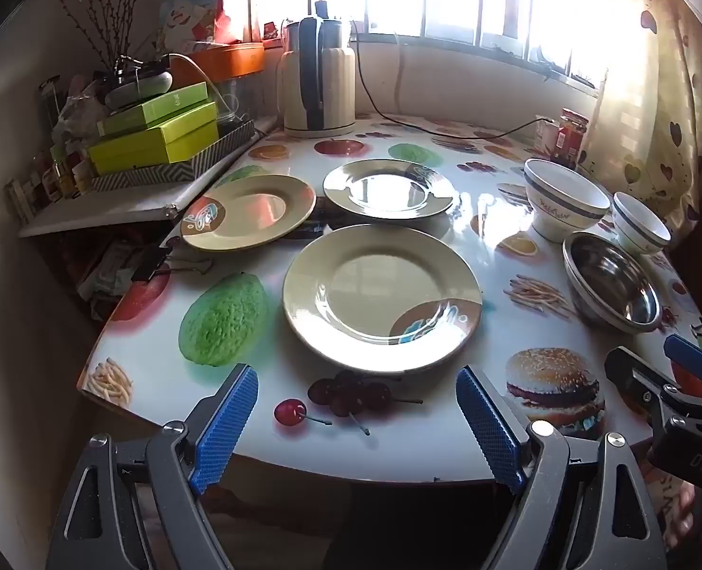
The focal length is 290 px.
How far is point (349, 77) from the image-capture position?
1.440ft

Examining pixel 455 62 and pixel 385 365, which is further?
pixel 455 62

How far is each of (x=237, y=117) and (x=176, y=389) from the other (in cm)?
58.7

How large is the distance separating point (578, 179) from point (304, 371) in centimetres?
37.6

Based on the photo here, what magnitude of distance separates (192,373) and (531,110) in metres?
0.890

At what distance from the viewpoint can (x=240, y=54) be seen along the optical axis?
434mm

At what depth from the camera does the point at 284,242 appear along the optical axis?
0.270m

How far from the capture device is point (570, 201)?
0.214m

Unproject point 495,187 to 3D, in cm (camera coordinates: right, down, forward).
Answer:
(20.5, -14.0, 36.3)

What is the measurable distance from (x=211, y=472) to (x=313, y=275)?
174 mm

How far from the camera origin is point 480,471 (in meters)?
0.128

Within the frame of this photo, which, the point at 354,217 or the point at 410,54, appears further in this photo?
the point at 410,54

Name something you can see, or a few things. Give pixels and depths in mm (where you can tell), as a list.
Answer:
- kettle (317,77): 366 mm
- large white blue-banded bowl (564,199): 216 mm
- round table (450,451): 139 mm
- steel bowl (612,283)

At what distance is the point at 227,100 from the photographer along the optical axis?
0.500 meters

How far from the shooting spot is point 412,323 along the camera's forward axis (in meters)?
0.199

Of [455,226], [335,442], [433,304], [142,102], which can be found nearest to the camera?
[335,442]

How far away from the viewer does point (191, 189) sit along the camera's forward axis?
37.8 cm

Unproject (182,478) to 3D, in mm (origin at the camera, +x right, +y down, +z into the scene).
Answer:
(-40, 46, 50)
